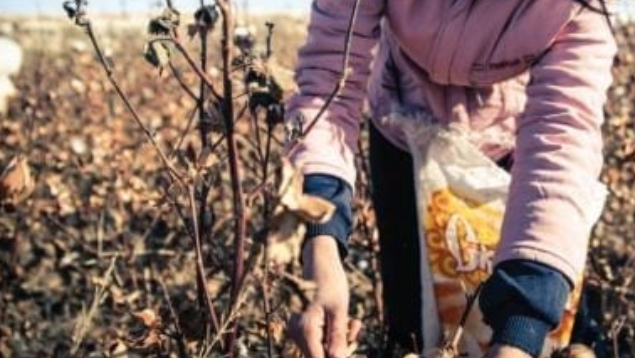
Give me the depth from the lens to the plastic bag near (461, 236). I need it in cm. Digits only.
116.2
